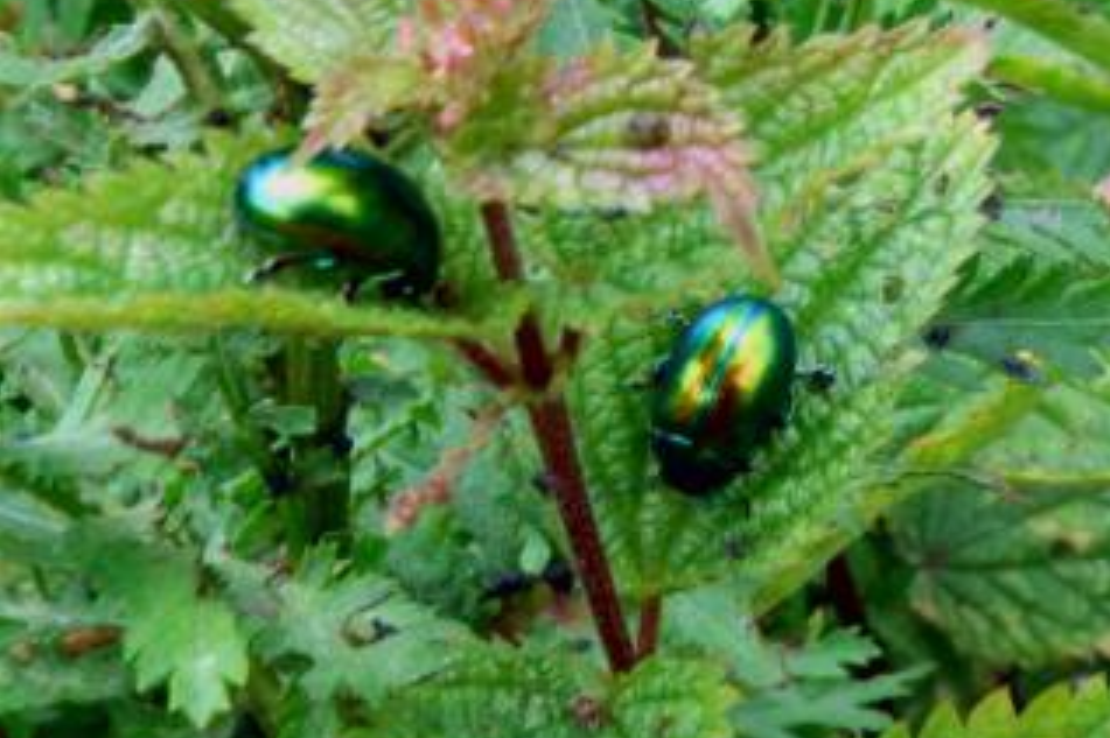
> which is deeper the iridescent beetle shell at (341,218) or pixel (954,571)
pixel (954,571)
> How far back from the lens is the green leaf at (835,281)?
171 mm
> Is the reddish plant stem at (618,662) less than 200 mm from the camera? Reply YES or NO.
YES
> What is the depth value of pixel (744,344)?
163 mm
